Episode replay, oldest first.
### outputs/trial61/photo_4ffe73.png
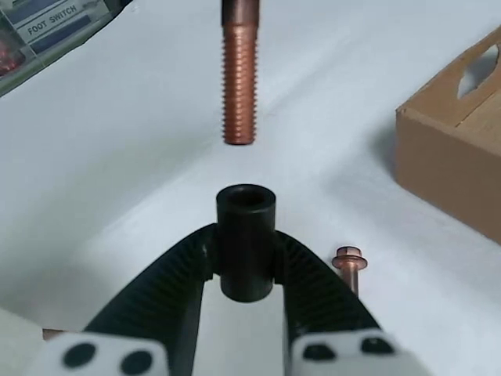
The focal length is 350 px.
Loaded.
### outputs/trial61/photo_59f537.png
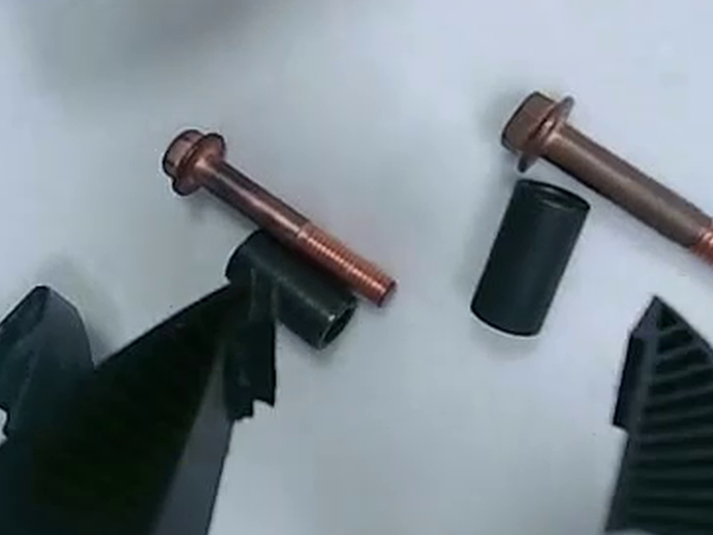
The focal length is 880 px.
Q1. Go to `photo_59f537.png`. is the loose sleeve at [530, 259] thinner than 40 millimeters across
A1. Yes.

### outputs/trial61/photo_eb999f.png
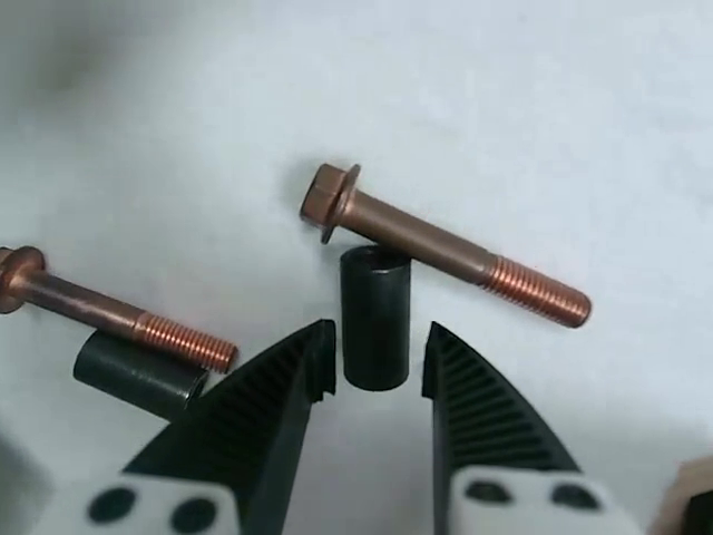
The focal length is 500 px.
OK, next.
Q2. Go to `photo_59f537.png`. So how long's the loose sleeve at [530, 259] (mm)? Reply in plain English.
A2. About 36 millimeters.

